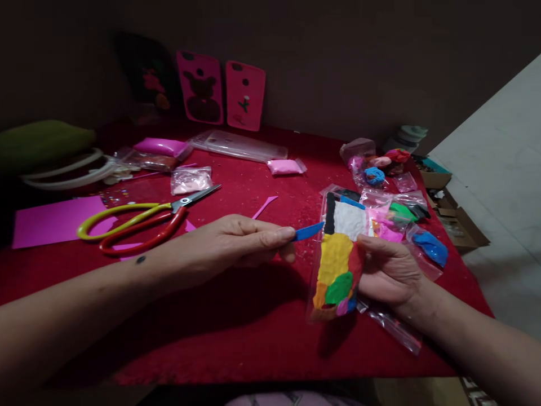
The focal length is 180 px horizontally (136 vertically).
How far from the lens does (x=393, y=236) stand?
244mm

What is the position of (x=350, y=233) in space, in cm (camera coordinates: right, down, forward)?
(8.4, 4.3, 17.5)

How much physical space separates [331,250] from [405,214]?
7.98 inches

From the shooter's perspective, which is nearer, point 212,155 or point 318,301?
point 318,301

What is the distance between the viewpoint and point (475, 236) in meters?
0.94

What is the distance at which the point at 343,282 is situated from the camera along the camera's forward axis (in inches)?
5.98

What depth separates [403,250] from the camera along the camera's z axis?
0.517 feet

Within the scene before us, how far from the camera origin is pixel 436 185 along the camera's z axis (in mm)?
1179

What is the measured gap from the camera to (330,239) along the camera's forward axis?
0.16 m

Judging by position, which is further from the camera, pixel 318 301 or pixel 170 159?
pixel 170 159

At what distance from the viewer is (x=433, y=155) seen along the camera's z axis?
52.80 inches

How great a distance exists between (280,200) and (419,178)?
403 millimetres

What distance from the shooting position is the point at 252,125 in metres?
0.46

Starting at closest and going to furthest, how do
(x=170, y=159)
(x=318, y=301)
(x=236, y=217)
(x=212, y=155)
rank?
(x=318, y=301)
(x=236, y=217)
(x=170, y=159)
(x=212, y=155)

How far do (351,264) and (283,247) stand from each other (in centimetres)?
7.3

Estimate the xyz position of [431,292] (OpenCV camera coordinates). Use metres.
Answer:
(0.167, 0.126, 0.153)

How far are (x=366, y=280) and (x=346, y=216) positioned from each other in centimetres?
9.6

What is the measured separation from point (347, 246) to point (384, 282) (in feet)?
0.22

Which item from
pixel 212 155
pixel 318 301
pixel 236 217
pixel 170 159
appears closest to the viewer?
pixel 318 301

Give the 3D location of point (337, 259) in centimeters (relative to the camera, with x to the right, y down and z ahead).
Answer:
(6.1, 6.9, 15.5)

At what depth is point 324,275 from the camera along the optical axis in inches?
5.61

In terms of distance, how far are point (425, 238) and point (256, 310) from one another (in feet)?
0.91

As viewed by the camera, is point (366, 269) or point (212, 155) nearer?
point (366, 269)
